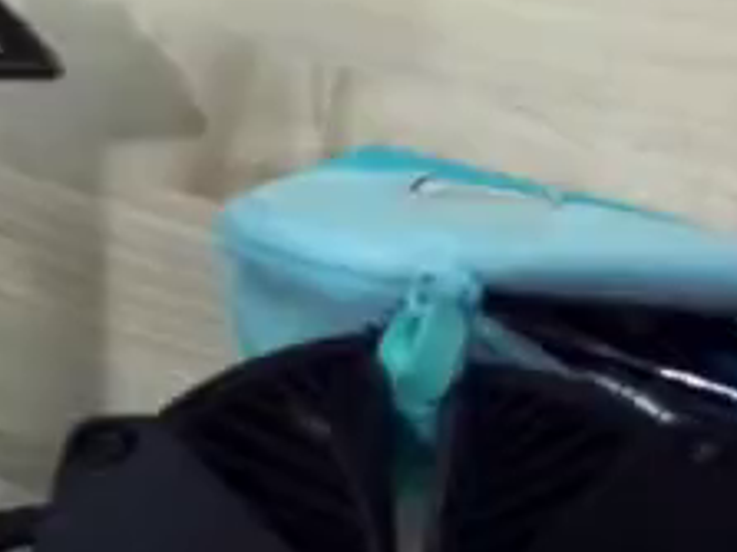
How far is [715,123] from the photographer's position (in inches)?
12.30

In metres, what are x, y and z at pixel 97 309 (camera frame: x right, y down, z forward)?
(-0.076, 0.009, 0.341)

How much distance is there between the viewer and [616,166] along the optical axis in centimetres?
31.7

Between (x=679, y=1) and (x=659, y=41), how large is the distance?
0.039ft

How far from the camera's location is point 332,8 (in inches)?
13.25

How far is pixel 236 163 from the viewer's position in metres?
0.337

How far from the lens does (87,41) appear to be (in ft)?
1.148

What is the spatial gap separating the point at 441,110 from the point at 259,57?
5.4cm

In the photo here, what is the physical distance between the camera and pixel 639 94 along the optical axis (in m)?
0.317

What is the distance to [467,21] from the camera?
32.8 centimetres

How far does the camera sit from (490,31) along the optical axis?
0.327 metres

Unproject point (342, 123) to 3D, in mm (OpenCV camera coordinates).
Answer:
(-7, -42, 333)

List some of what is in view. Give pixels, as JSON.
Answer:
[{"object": "pale pull strap", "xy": [418, 338]}]
